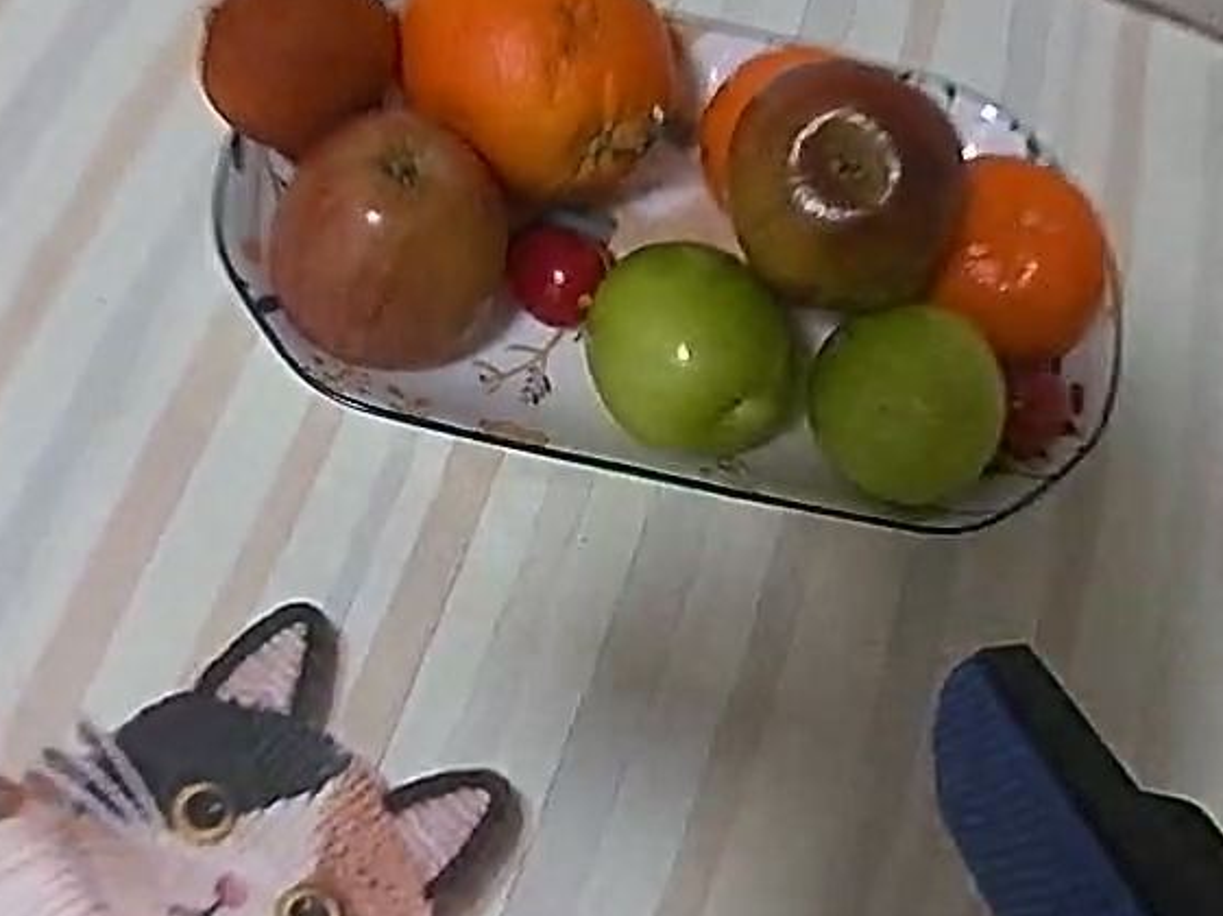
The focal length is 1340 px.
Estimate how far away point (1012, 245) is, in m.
0.348
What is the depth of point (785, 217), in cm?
31.5
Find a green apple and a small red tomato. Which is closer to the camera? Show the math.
Green apple: pixel (685, 345), depth: about 33.2 cm
Small red tomato: pixel (552, 267), depth: about 37.3 cm
Compare the depths: 33.2 < 37.3
Closer to the camera: green apple
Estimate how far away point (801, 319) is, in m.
0.355
